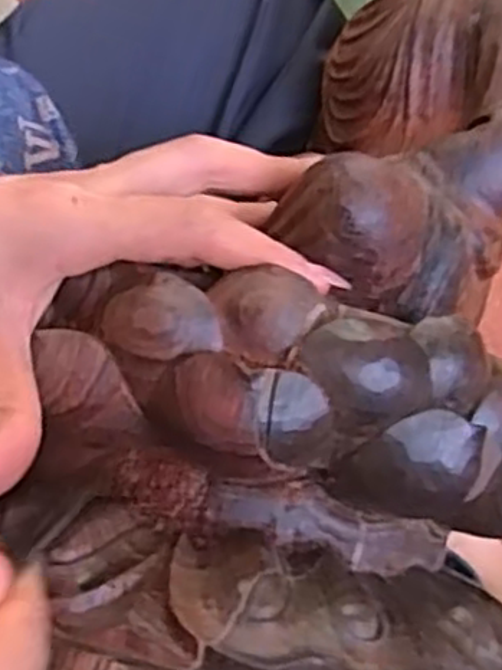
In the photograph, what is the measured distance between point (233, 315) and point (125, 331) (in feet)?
0.098

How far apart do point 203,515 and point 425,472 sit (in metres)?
0.068

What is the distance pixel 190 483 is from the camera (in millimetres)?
280

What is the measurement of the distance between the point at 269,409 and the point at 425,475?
47 mm

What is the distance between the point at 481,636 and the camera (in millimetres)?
278

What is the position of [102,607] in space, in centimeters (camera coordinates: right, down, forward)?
(-3.8, 7.0, 24.7)

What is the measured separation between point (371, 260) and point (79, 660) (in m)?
0.134

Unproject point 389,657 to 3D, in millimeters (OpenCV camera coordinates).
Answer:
(37, 84, 249)

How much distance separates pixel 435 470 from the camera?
25.2 centimetres

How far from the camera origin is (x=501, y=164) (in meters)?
0.330

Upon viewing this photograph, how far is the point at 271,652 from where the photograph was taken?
23.8cm

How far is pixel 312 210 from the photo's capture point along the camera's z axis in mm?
273

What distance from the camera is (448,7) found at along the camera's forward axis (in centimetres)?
35.4

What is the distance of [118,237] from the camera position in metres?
0.256

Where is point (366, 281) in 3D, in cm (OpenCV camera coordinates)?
(3.5, -1.7, 27.4)

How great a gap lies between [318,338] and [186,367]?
3.7cm

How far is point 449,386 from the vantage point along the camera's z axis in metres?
0.261

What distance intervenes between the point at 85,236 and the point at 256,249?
0.158 ft
